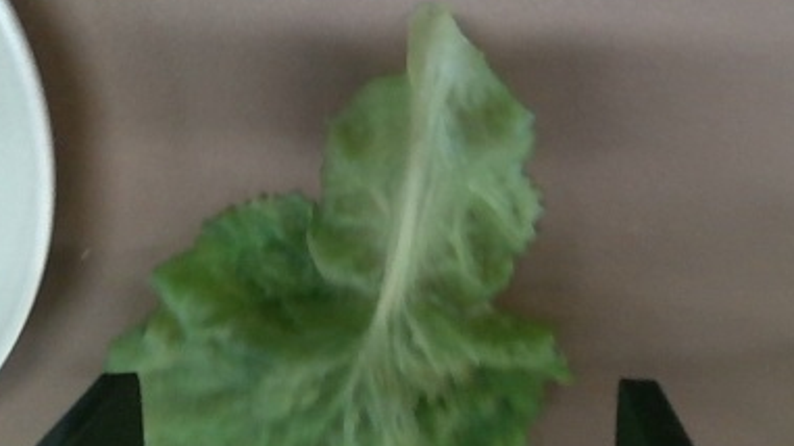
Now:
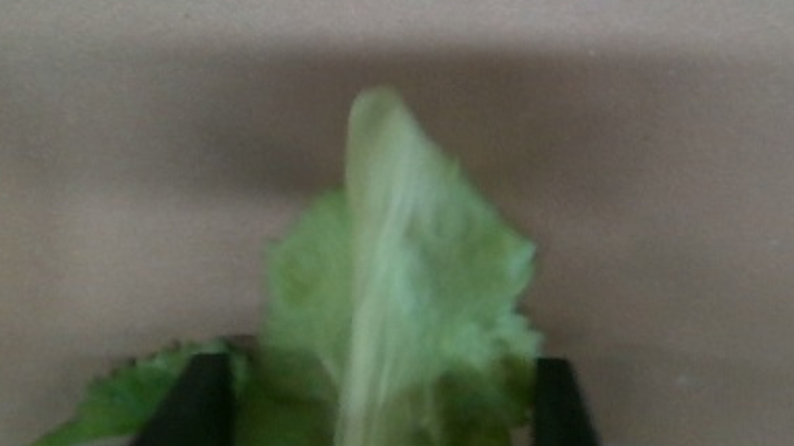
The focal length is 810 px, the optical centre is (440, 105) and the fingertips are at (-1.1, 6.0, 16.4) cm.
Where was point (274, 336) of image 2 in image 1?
[334, 185]
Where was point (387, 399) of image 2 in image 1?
[429, 216]
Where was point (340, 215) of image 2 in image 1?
[393, 91]
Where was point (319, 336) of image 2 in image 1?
[373, 179]
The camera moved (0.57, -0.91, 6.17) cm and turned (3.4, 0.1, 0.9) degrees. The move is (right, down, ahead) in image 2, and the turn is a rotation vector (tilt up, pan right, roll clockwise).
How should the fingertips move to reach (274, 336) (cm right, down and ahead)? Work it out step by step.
Same point in image 1: (334, 185)
Lens distortion: small
With the camera's turn undone = (334, 185) rotated by (-3.4, -0.1, -0.9) degrees = (333, 236)
Disparity in y = 236 - 336 = -100 px
Pixels from centre = 236 - 105 = 131 px
Depth = (focal length * move down - pixels from centre * move ahead) / disparity = (810 * (-0.91) - 131 * 6.17) / (-100) = (-737.1 - 808.27) / (-100) = -1545.37 / (-100) = 15.5 cm
Right of the camera = (x - centre x) * depth / focal length = (274 - 440) * 15.5 / 810 = -3.2 cm
Down from the camera = (y - centre y) * depth / focal length = (336 - 105) * 15.5 / 810 = 4.4 cm
From the fingertips = (right, down, depth) - fingertips = (-3.2, 4.4, 15.5) - (-1.1, 6.0, 16.4) = (-2.1, -1.6, -0.9) cm
If I closed now, would that point be between the fingertips? maybe
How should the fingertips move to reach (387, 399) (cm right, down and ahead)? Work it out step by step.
Same point in image 1: (429, 216)
Lens distortion: small
With the camera's turn undone = (429, 216) rotated by (-3.4, -0.1, -0.9) degrees = (430, 266)
Disparity in y = 266 - 399 = -133 px
Pixels from centre = 266 - 105 = 161 px
Depth = (focal length * move down - pixels from centre * move ahead) / disparity = (810 * (-0.91) - 161 * 6.17) / (-133) = (-737.1 - 993.37) / (-133) = -1730.47 / (-133) = 13.0 cm
Right of the camera = (x - centre x) * depth / focal length = (387 - 440) * 13.0 / 810 = -0.9 cm
Down from the camera = (y - centre y) * depth / focal length = (399 - 105) * 13.0 / 810 = 4.7 cm
From the fingertips = (right, down, depth) - fingertips = (-0.9, 4.7, 13.0) - (-1.1, 6.0, 16.4) = (0.2, -1.3, -3.4) cm
If I closed now, would that point be between the fingertips? maybe
